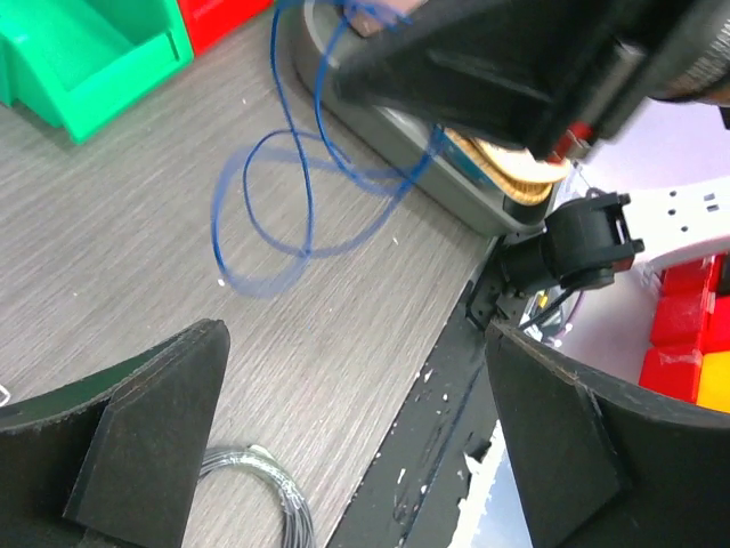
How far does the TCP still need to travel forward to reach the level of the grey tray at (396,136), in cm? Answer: ~30.1 centimeters
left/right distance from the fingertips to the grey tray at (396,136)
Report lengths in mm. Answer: Right: 35 millimeters
